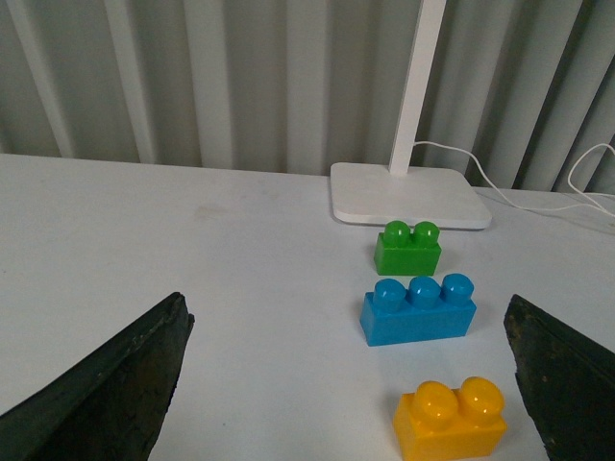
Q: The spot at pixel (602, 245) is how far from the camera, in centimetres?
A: 50.2 centimetres
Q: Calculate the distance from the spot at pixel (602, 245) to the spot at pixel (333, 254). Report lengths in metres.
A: 0.361 metres
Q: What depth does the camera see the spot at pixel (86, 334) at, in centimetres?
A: 34.0 centimetres
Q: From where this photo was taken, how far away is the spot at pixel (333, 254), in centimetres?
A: 45.3 centimetres
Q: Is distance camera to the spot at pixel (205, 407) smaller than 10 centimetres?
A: no
